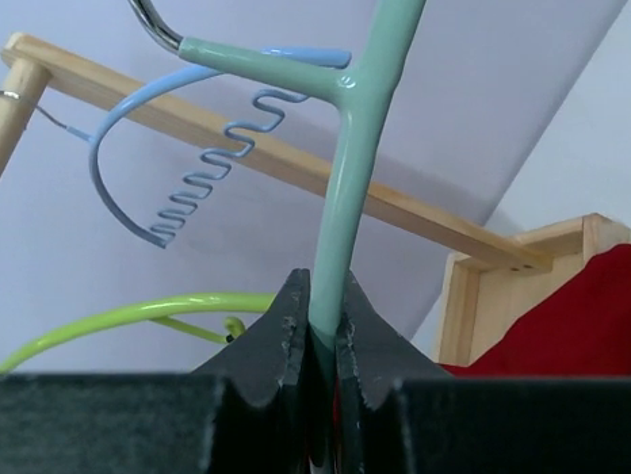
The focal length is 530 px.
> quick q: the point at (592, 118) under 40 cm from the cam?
Nope
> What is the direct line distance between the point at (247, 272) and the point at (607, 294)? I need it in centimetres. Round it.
45 cm
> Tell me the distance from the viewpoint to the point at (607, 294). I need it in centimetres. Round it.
46 cm
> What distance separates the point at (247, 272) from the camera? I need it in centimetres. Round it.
74 cm
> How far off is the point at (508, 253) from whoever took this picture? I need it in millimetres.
592 mm
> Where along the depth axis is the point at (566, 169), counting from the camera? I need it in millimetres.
640 mm
